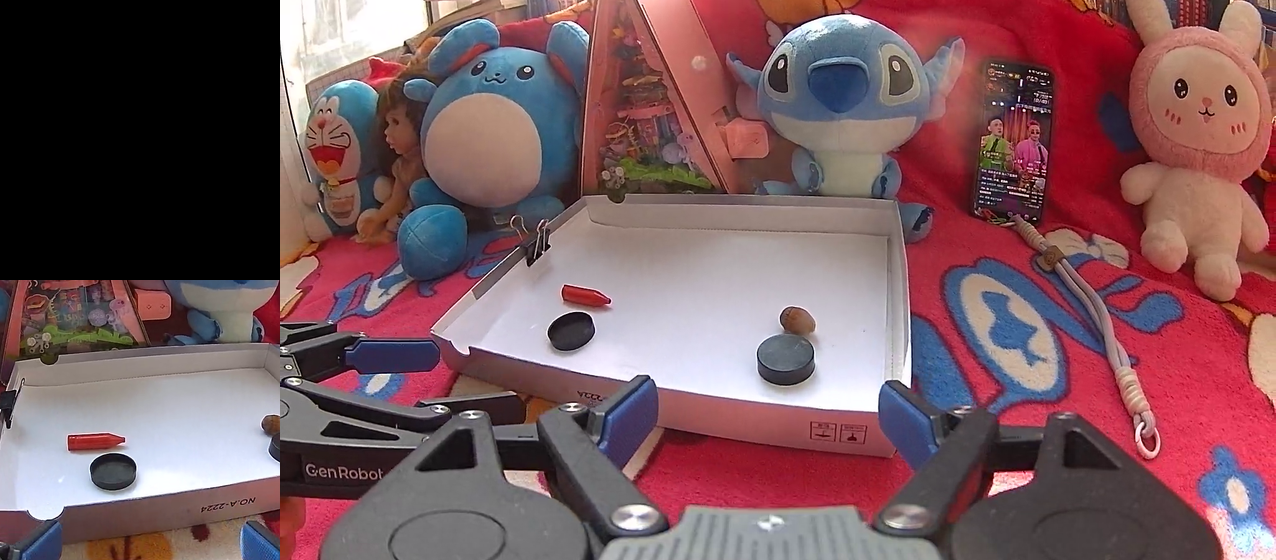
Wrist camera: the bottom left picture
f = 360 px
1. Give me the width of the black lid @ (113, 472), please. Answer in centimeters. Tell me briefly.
The width of the black lid @ (113, 472) is 3.3 cm.
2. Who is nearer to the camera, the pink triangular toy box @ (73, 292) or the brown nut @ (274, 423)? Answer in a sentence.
Between the pink triangular toy box @ (73, 292) and the brown nut @ (274, 423), the one more in the foreground is the brown nut.
